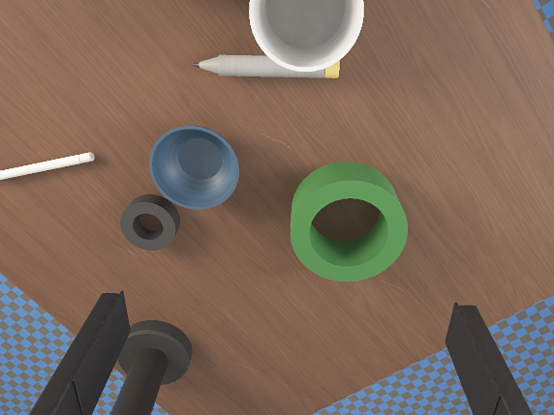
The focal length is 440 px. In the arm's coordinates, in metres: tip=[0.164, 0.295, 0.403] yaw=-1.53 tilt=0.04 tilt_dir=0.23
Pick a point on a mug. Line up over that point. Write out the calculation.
Mug: at (309, 8)
Spot straight below the gripper: (297, 91)
Error right in the picture: about 0.008 m
Error up in the picture: about 0.074 m
Picture right, in the arm's axes = (cos(yaw), sin(yaw)) = (cos(-1.53), sin(-1.53)) = (0.041, -0.999)
Picture up, in the arm's axes = (-sin(yaw), cos(yaw)) = (0.999, 0.041)
Move = error right * picture right + error up * picture up = 0.008 * (0.041, -0.999) + 0.074 * (0.999, 0.041) = (0.074, -0.005) m
Goal = tip + move = (0.164, 0.295) + (0.074, -0.005) = (0.238, 0.290) m
Length of the move = sqrt(0.074^2 + (-0.005)^2) = 0.074 m
Lined up before moving (within 0.02 m)? 0.074 >= 0.02, so no
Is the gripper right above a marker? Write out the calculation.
Marker: at (260, 68)
Spot straight below the gripper: (297, 91)
Error right in the picture: about -0.034 m
Error up in the picture: about 0.023 m
Picture right, in the arm's axes = (cos(yaw), sin(yaw)) = (cos(-1.53), sin(-1.53)) = (0.041, -0.999)
Picture up, in the arm's axes = (-sin(yaw), cos(yaw)) = (0.999, 0.041)
Move = error right * picture right + error up * picture up = -0.034 * (0.041, -0.999) + 0.023 * (0.999, 0.041) = (0.022, 0.035) m
Goal = tip + move = (0.164, 0.295) + (0.022, 0.035) = (0.186, 0.330) m
Length of the move = sqrt(0.022^2 + 0.035^2) = 0.041 m
Lined up (within 0.02 m)? 0.041 >= 0.02, so no
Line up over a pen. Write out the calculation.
Pen: at (41, 166)
Spot straight below the gripper: (297, 91)
Error right in the picture: about -0.259 m
Error up in the picture: about -0.084 m
Picture right, in the arm's axes = (cos(yaw), sin(yaw)) = (cos(-1.53), sin(-1.53)) = (0.041, -0.999)
Picture up, in the arm's axes = (-sin(yaw), cos(yaw)) = (0.999, 0.041)
Move = error right * picture right + error up * picture up = -0.259 * (0.041, -0.999) + (-0.084) * (0.999, 0.041) = (-0.095, 0.255) m
Goal = tip + move = (0.164, 0.295) + (-0.095, 0.255) = (0.069, 0.550) m
Length of the move = sqrt((-0.095)^2 + 0.255^2) = 0.272 m
Lined up before moving (within 0.02 m)? 0.272 >= 0.02, so no
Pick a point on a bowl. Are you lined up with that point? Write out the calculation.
Bowl: at (194, 166)
Spot straight below the gripper: (297, 91)
Error right in the picture: about -0.103 m
Error up in the picture: about -0.080 m
Picture right, in the arm's axes = (cos(yaw), sin(yaw)) = (cos(-1.53), sin(-1.53)) = (0.041, -0.999)
Picture up, in the arm's axes = (-sin(yaw), cos(yaw)) = (0.999, 0.041)
Move = error right * picture right + error up * picture up = -0.103 * (0.041, -0.999) + (-0.080) * (0.999, 0.041) = (-0.084, 0.100) m
Goal = tip + move = (0.164, 0.295) + (-0.084, 0.100) = (0.080, 0.395) m
Length of the move = sqrt((-0.084)^2 + 0.100^2) = 0.131 m
Lined up (within 0.02 m)? 0.131 >= 0.02, so no
